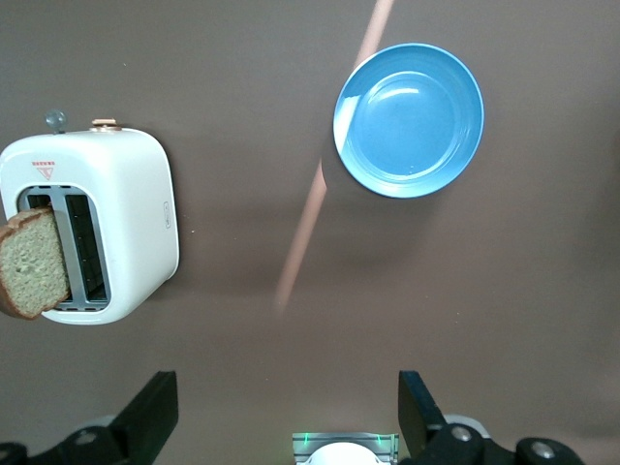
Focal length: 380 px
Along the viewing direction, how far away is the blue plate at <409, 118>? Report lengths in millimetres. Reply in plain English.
The blue plate at <409, 118> sits about 513 mm away.

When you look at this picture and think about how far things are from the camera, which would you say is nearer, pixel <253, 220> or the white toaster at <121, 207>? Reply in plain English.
That would be the white toaster at <121, 207>.

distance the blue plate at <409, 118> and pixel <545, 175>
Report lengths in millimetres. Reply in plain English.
About 217 mm apart.

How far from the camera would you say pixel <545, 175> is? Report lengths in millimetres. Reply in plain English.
535 mm.

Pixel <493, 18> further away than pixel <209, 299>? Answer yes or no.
no

